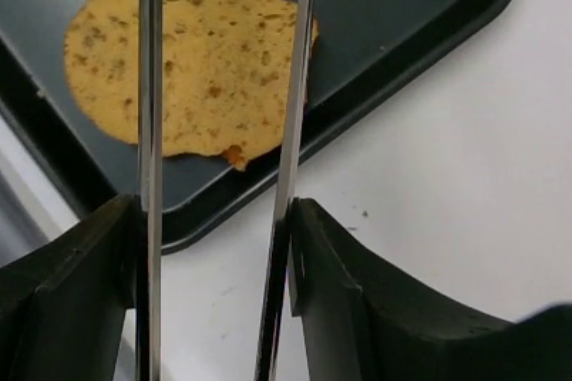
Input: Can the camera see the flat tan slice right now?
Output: yes
